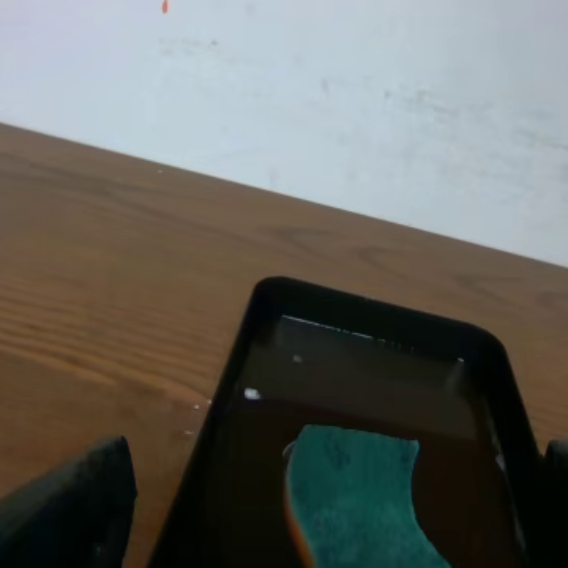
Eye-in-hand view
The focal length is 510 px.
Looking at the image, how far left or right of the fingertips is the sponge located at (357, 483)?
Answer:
Just about 0.5 in right.
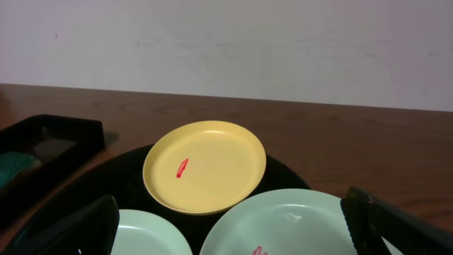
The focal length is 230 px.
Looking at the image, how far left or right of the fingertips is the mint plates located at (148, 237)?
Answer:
Just about 3.5 in left.
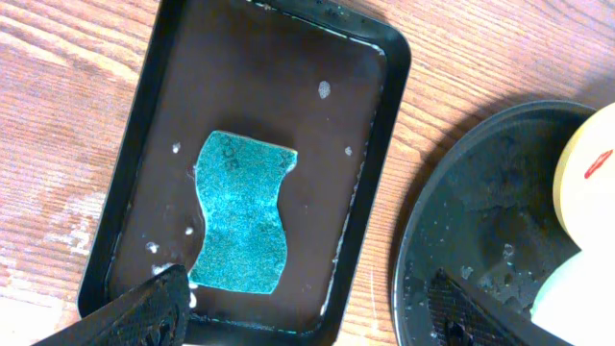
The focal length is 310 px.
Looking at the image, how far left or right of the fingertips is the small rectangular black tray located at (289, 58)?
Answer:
Just about 0.6 in left.
